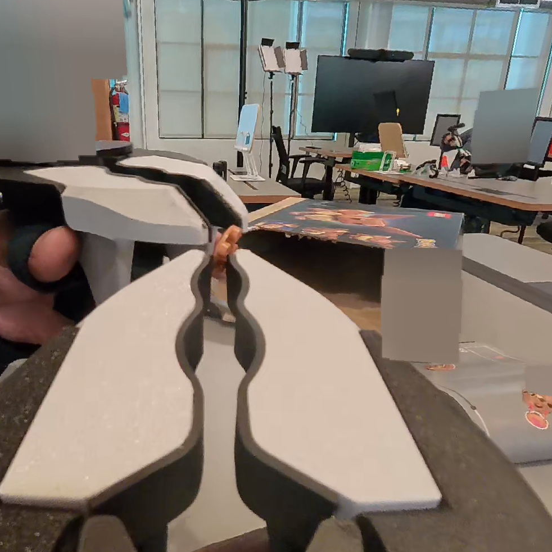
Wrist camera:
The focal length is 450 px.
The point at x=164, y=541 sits 20.9 cm from the camera.
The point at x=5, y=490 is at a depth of 5.9 cm.
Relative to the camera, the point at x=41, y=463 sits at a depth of 6.3 cm.
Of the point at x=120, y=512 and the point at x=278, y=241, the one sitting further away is the point at x=278, y=241.
